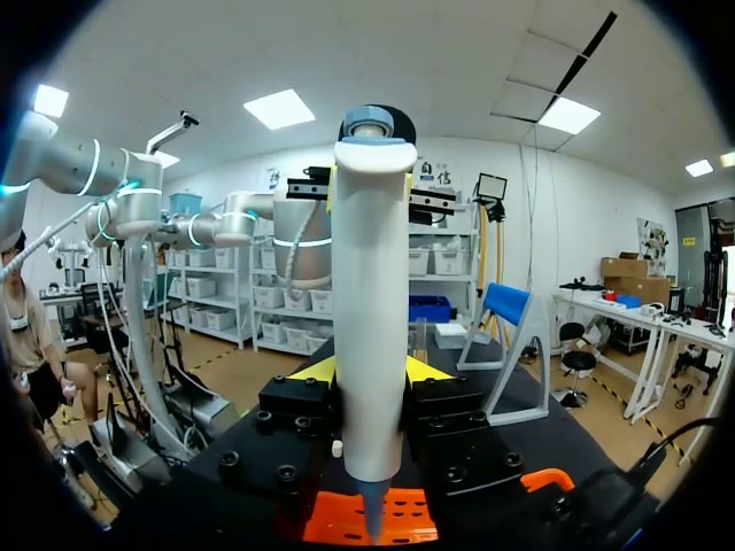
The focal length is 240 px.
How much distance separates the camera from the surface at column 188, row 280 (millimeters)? The depth is 2669mm.
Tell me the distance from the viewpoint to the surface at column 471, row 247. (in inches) 94.5in or so.
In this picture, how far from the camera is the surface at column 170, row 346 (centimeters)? Around 128.0cm.
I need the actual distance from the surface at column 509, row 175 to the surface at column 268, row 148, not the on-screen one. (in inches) About 127.2in, straight-line.
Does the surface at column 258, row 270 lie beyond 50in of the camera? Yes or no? Yes.
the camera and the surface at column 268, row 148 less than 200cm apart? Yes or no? No.
